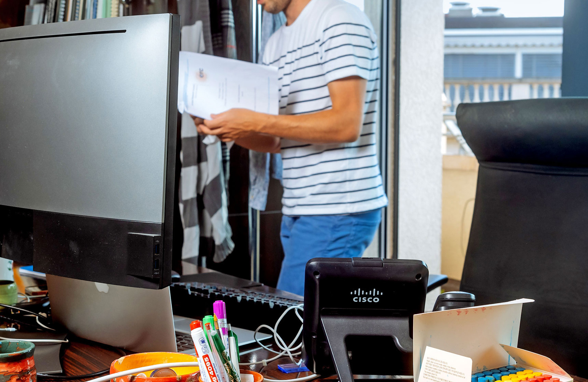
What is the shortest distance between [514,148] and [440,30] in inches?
56.4

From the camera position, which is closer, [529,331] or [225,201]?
[529,331]

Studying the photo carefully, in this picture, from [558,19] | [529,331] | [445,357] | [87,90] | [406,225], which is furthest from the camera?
[406,225]

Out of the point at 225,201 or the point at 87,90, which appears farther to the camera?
the point at 225,201

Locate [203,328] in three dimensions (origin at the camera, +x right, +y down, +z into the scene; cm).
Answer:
(-9, 14, 66)

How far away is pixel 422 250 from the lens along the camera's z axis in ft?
9.55

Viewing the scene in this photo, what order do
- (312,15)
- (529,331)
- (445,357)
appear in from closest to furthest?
(445,357) < (529,331) < (312,15)

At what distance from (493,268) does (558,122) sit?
0.35 m

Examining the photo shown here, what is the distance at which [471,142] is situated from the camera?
1532 mm

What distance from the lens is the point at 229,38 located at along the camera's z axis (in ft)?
8.19

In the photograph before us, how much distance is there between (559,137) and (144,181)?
0.98 m

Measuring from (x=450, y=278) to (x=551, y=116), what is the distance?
2533mm

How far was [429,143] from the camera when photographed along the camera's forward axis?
2.86m

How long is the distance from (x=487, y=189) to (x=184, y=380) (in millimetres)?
1012

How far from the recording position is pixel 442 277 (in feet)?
4.45

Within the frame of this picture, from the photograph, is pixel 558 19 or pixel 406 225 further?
pixel 406 225

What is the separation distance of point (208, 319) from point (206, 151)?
186cm

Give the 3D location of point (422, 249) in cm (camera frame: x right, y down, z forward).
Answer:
(58, 26, 291)

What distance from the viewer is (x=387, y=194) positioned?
290 centimetres

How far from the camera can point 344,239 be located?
1.69 metres

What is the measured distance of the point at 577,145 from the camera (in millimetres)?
1353

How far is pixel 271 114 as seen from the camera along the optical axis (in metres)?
1.60

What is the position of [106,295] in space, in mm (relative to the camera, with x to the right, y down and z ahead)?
(-277, 154, 952)
